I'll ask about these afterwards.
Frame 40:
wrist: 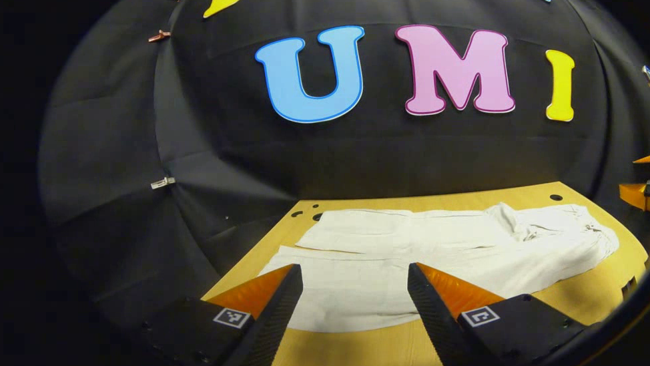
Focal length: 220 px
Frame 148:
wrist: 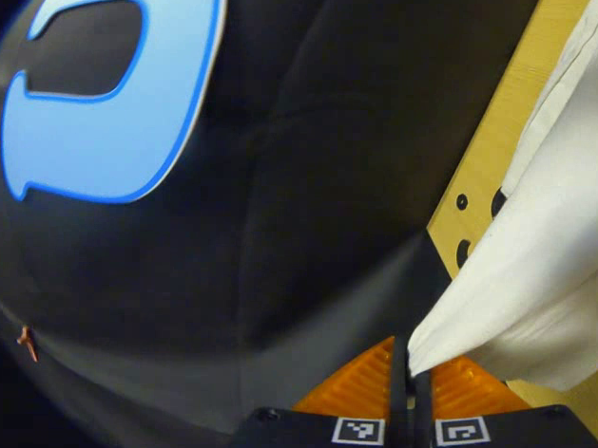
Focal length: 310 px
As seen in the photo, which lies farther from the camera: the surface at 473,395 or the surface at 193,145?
The surface at 193,145
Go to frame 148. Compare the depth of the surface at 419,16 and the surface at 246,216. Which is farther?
The surface at 246,216
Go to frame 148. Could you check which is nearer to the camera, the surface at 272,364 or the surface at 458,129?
The surface at 458,129
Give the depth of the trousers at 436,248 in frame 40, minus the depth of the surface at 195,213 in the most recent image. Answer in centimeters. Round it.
9 centimeters
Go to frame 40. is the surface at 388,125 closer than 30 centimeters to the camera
No
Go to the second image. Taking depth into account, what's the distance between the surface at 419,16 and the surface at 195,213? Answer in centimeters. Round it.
34 centimeters
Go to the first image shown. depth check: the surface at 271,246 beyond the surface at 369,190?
No
